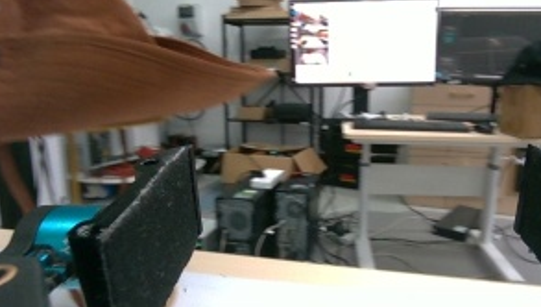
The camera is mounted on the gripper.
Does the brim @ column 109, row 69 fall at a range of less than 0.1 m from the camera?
Nope.
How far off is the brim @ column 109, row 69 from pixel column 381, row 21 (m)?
1.60 m.
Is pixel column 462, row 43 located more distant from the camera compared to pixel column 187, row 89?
Yep.
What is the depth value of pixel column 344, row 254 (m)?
1.89 m.
